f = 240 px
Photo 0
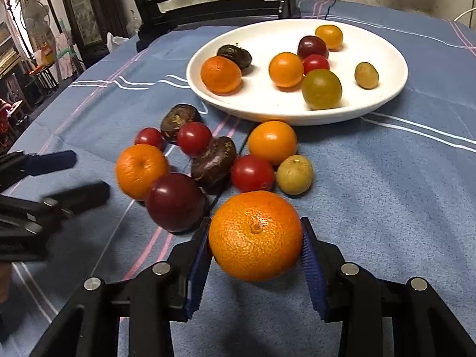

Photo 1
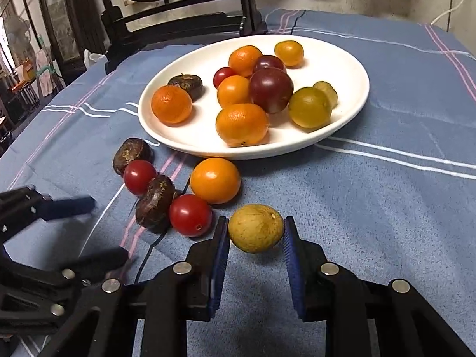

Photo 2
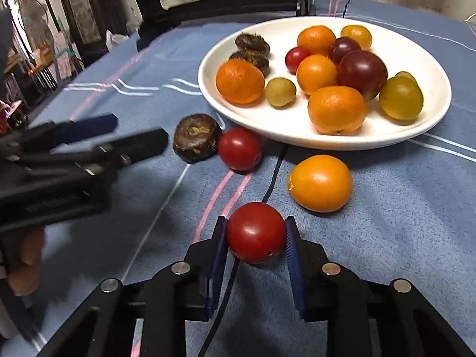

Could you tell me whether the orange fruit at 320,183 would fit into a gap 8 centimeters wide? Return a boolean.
true
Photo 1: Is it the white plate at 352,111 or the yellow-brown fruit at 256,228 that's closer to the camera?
the yellow-brown fruit
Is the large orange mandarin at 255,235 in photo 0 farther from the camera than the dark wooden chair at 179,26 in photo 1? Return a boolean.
false
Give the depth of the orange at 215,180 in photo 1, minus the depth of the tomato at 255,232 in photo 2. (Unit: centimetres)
5.3 centimeters
